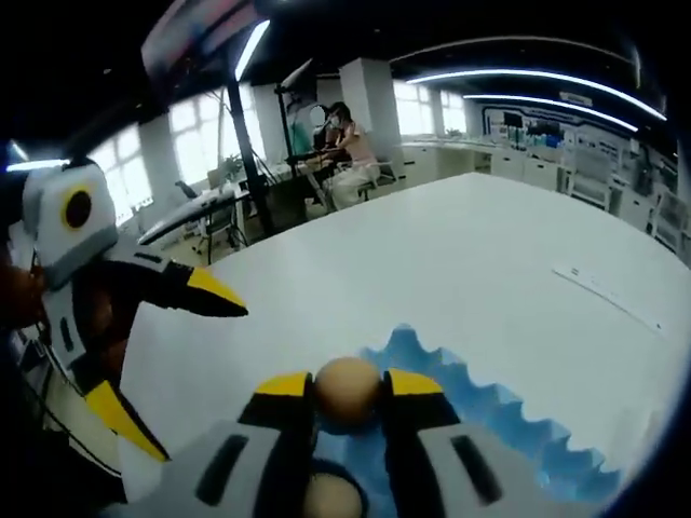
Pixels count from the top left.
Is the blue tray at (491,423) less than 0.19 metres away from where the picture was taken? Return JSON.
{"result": true}
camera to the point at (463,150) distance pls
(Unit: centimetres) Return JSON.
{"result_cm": 270.4}
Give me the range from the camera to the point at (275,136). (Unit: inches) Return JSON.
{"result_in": 144.5}
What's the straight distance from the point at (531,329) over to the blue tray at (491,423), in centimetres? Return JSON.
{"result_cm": 12.3}
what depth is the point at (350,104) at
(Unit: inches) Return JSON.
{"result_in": 135.7}
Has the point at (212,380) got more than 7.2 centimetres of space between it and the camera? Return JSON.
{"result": true}
